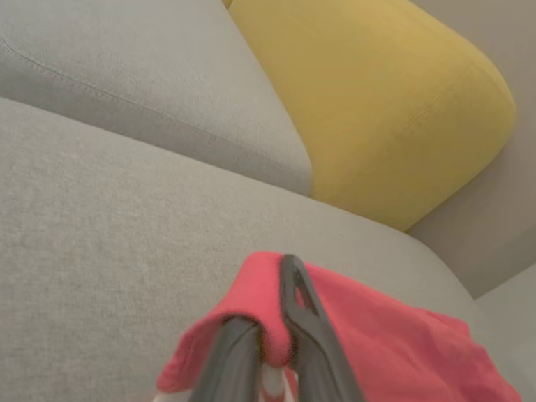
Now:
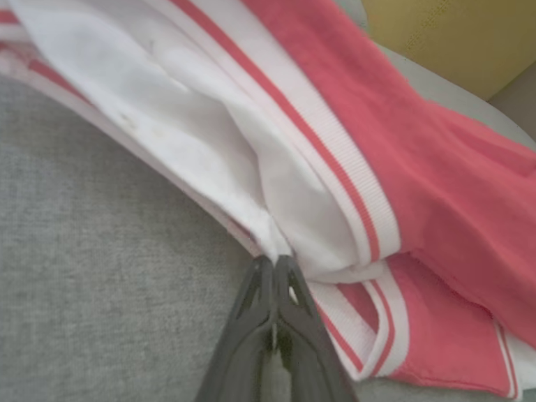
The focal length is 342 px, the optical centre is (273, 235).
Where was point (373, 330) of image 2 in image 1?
out of view
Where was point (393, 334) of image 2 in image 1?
out of view
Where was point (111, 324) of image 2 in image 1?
out of view
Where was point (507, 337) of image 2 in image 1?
out of view
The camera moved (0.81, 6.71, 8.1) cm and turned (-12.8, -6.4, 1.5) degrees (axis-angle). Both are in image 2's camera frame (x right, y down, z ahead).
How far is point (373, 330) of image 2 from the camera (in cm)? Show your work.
Match in image 1: out of view, so can't triangulate
Estimated depth ≈ 12.4 cm
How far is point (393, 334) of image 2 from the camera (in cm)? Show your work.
Match in image 1: out of view, so can't triangulate
Estimated depth ≈ 12.3 cm
